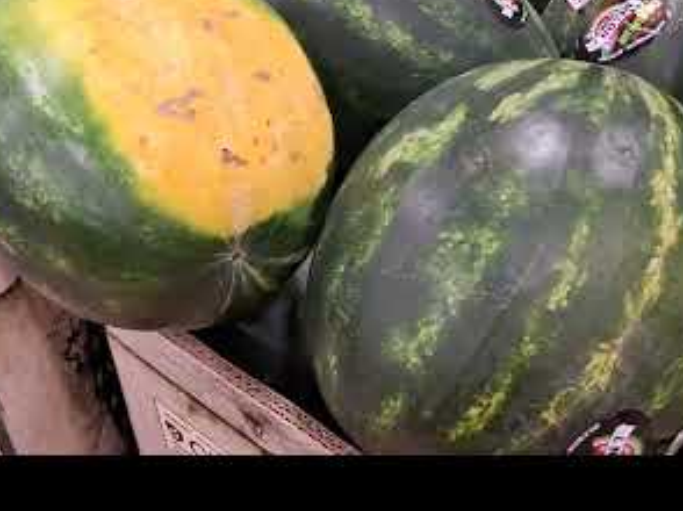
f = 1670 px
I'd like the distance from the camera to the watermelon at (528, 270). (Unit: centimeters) The watermelon at (528, 270) sits about 92.2 cm away.
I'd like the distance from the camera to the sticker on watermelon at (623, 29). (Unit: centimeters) The sticker on watermelon at (623, 29) sits about 122.4 cm away.
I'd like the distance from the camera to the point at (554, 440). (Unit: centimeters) The point at (554, 440) sits about 94.0 cm away.
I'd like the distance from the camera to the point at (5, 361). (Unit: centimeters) The point at (5, 361) sits about 126.3 cm away.
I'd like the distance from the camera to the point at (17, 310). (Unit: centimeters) The point at (17, 310) sits about 125.0 cm away.
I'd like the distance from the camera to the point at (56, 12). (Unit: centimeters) The point at (56, 12) sits about 101.5 cm away.
